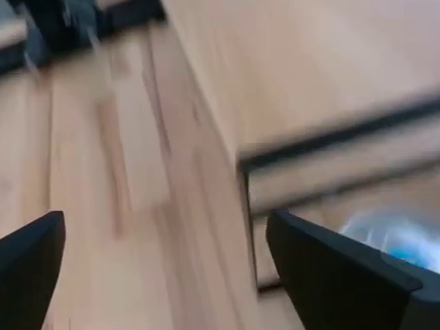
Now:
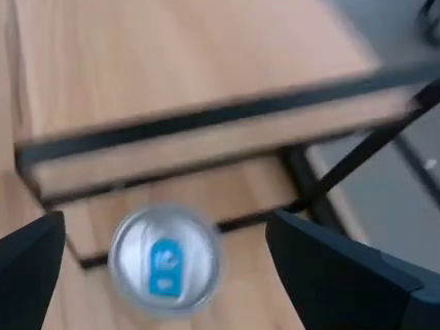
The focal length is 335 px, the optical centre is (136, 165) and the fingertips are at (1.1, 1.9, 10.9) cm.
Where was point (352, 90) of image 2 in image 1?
out of view
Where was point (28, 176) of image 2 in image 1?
[247, 183]
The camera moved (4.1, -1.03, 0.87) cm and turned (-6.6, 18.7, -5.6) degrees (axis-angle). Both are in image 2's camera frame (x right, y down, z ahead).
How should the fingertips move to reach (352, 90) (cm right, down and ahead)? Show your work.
Match in image 1: out of view, so can't triangulate
Depth: about 13.9 cm
Right of the camera = (x - centre x) * depth / focal length = (352 - 136) * 13.9 / 335 = 9.0 cm
Down from the camera = (y - centre y) * depth / focal length = (90 - 165) * 13.9 / 335 = -3.1 cm
Offset = (right, down, depth) - fingertips = (9.0, -3.1, 13.9) - (1.1, 1.9, 10.9) = (7.9, -5.0, 3.0) cm
Between the fingers? no
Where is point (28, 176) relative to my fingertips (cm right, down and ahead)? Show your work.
Match in image 1: (247, 183)
Lens distortion: small
Without the rotation = (247, 183) rotated by (6.6, -18.7, 5.6) degrees = (134, 149)
Parallax in x = 134 - 28 = 106 px
Pixels from centre = 134 - 136 = -2 px
Depth = (focal length * move right - pixels from centre * move ahead) / parallax = (335 * 4.1 - (-2) * 0.87) / 106 = (1373.5 - (-1.74)) / 106 = 1375.24 / 106 = 13.0 cm
Right of the camera = (x - centre x) * depth / focal length = (28 - 136) * 13.0 / 335 = -4.2 cm
Down from the camera = (y - centre y) * depth / focal length = (176 - 165) * 13.0 / 335 = 0.4 cm
Offset = (right, down, depth) - fingertips = (-4.2, 0.4, 13.0) - (1.1, 1.9, 10.9) = (-5.3, -1.5, 2.1) cm
Between the fingers? no
